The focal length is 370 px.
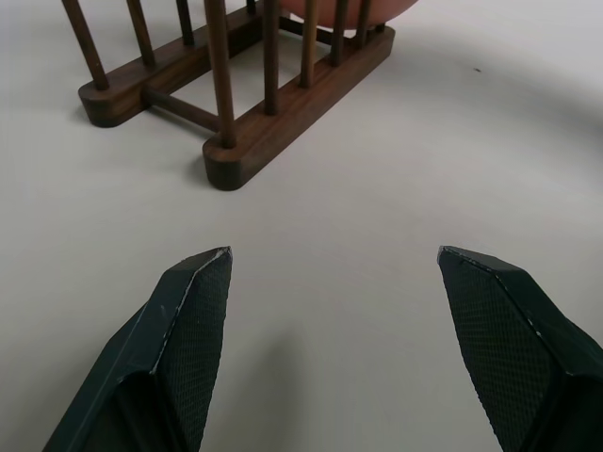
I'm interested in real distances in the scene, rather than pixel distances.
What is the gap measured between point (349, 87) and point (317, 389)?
0.22 m

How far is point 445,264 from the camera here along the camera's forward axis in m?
0.10

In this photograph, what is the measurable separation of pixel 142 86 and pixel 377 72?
0.18 m

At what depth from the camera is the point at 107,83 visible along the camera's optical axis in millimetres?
224

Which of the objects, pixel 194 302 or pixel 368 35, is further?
pixel 368 35

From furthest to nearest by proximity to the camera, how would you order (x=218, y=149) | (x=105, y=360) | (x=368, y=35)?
(x=368, y=35) → (x=218, y=149) → (x=105, y=360)

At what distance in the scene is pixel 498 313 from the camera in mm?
72

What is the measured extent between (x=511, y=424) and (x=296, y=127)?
195 millimetres

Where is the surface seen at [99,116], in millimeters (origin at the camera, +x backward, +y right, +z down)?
(-225, -124, -68)

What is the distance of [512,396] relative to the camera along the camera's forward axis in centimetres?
6.9

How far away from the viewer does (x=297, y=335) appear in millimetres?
143

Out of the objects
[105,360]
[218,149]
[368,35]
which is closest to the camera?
[105,360]

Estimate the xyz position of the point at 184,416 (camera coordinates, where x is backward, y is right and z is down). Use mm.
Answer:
(-64, -21, 33)

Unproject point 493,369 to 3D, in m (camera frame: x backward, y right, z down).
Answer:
(-0.074, 0.039, 0.029)

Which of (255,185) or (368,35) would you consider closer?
(255,185)

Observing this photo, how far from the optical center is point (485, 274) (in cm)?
8.0

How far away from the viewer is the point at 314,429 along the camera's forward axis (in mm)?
121

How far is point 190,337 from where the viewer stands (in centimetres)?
7.0

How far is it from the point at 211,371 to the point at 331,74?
0.732ft

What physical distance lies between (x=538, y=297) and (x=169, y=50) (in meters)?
0.28

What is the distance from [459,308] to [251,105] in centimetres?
21.0

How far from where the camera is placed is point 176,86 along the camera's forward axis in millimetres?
260

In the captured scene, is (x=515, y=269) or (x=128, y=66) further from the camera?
(x=128, y=66)
